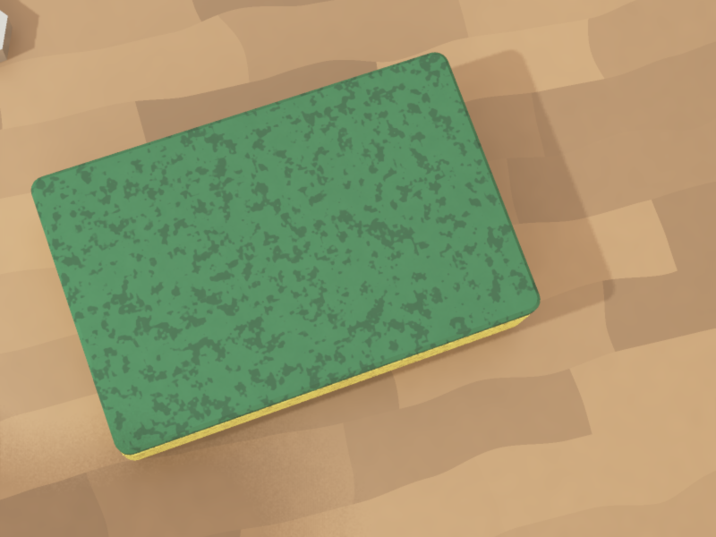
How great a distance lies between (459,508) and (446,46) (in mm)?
126

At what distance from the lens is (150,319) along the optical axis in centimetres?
33.7

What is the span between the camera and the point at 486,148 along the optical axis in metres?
0.381

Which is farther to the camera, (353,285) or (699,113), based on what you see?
(699,113)

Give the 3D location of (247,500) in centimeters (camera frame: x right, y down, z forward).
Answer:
(-2.8, 5.9, 35.6)

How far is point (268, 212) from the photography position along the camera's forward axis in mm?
345

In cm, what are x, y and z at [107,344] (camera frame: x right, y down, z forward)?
(-6.0, 1.8, 33.5)

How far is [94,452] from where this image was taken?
13.97 inches

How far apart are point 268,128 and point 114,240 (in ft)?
0.156

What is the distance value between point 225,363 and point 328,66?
0.305ft

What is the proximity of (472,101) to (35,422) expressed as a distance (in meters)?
0.144

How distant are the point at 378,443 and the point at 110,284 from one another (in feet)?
0.265

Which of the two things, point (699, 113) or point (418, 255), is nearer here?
point (418, 255)

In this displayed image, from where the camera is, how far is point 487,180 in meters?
0.352

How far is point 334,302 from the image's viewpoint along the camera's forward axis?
13.48 inches

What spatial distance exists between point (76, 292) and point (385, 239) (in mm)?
76

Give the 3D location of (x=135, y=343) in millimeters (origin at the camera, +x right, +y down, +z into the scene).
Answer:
(-53, 18, 336)

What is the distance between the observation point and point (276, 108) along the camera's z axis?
35.1 cm

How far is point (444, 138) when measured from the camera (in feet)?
1.160

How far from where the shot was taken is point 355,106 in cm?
35.3
